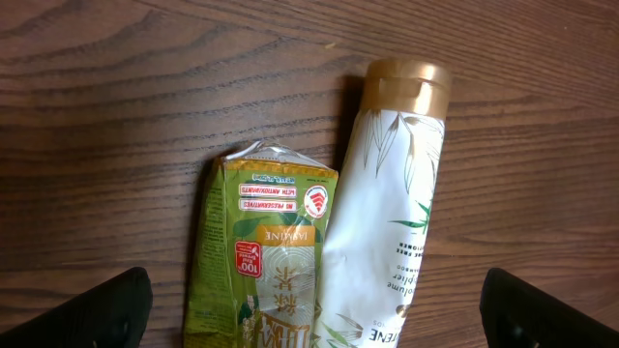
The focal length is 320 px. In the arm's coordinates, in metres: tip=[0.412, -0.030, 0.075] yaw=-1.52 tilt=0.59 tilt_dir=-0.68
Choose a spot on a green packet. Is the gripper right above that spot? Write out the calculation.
Green packet: pixel (272, 188)
Where the gripper would land: (270, 253)
Offset right in the image ≈ 0.000 m
Offset up in the image ≈ 0.027 m
Image right, in the arm's axes = (cos(yaw), sin(yaw)) = (cos(-1.52), sin(-1.52)) = (0.051, -0.999)
Image up, in the arm's axes = (-sin(yaw), cos(yaw)) = (0.999, 0.051)
Move = offset right · image right + offset up · image up = 0.000 · (0.051, -0.999) + 0.027 · (0.999, 0.051) = (0.027, 0.001) m
Target = tip + move = (0.412, -0.030) + (0.027, 0.001) = (0.439, -0.029) m
Length of the move = √(0.027² + 0.001²) = 0.027 m
Lined up (within 0.02 m)? 0.027 ≥ 0.02, so no
